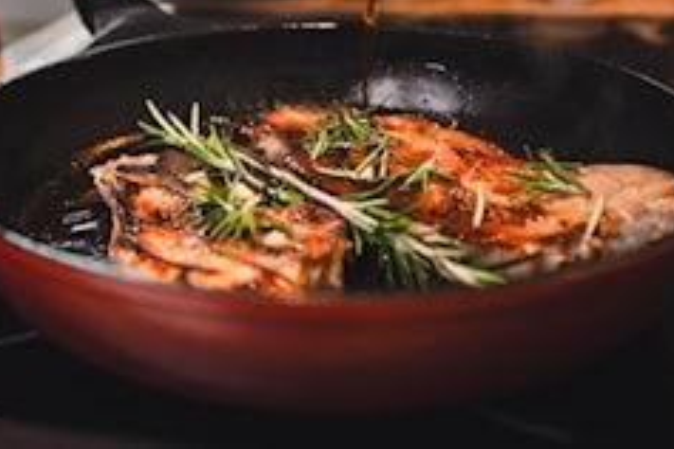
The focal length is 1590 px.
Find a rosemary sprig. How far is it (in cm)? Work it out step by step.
Location: (359, 211)
Endpoints: (149, 112), (499, 282)
Span in the image = sqrt((499 - 149)^2 + (282 - 112)^2) = 389 px
Real span ≈ 14.3 cm
Depth = focal length * real span / span in the image = 1590 * 14.3 / 389 = 58.4 cm
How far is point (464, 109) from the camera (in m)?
0.726
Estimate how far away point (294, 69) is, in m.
0.740
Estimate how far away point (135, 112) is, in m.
0.718
